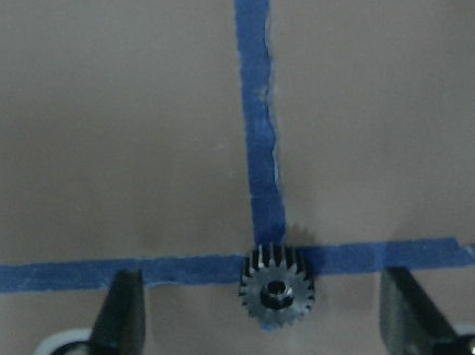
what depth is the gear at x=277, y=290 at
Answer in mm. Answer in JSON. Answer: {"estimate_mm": 151}
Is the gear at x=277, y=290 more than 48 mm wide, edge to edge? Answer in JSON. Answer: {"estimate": false}
